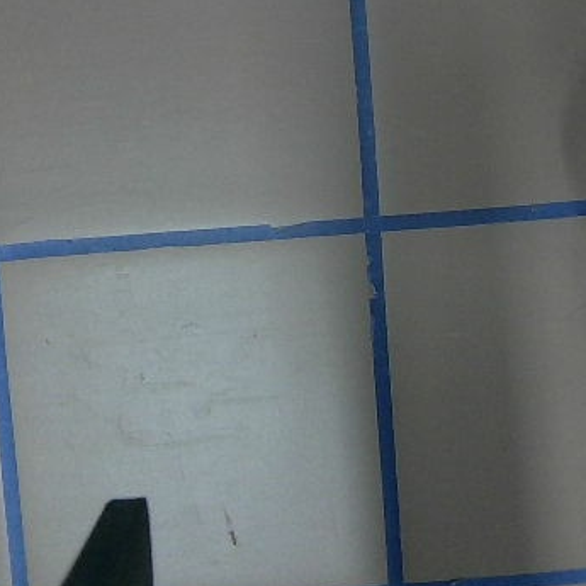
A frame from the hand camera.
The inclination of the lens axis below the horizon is 82°.
